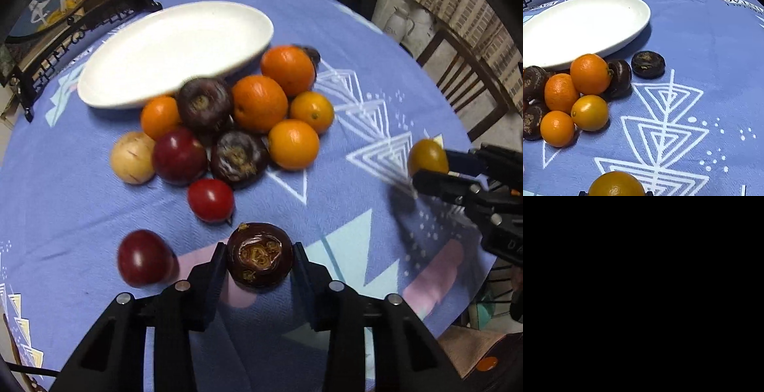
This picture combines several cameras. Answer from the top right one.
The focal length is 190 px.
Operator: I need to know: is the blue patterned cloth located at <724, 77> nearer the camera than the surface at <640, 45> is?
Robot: yep
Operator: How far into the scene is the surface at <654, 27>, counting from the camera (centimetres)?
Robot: 31.6 centimetres
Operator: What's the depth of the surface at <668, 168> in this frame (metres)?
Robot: 0.158 metres
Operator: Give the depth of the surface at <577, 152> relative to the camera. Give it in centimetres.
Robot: 17.2 centimetres
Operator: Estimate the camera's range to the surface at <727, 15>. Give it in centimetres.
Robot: 34.8 centimetres
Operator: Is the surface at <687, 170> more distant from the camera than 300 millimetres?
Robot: nope
